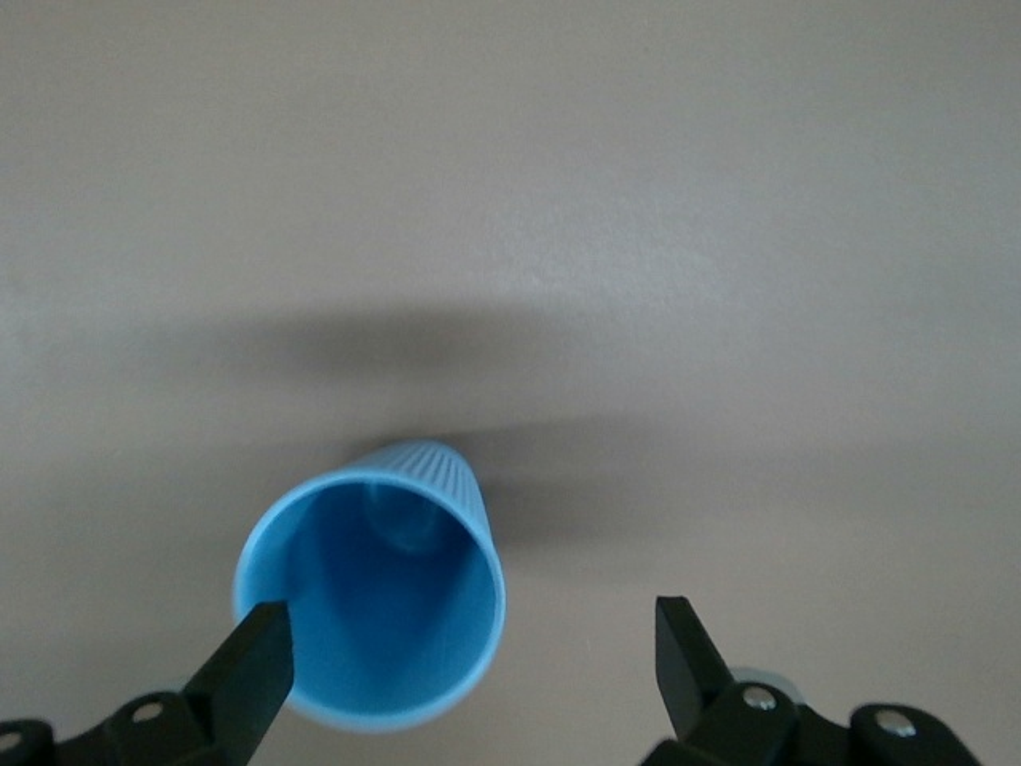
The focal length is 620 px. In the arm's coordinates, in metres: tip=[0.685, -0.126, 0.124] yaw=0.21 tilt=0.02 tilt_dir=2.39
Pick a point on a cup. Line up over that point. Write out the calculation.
Cup: at (369, 607)
Spot straight below the gripper: (492, 481)
Gap right in the image ≈ -0.046 m
Gap up in the image ≈ -0.033 m
Image right, in the arm's axes = (cos(yaw), sin(yaw)) = (cos(0.21), sin(0.21)) = (0.978, 0.208)
Image up, in the arm's axes = (-sin(yaw), cos(yaw)) = (-0.208, 0.978)
Move = gap right × image right + gap up × image up = -0.046 × (0.978, 0.208) + (-0.033) × (-0.208, 0.978) = (-0.038, -0.042) m
Target = tip + move = (0.685, -0.126) + (-0.038, -0.042) = (0.647, -0.168) m
Distance to move = √((-0.038)² + (-0.042)²) = 0.057 m
Lined up before the move (within 0.02 m)? 0.057 ≥ 0.02, so no
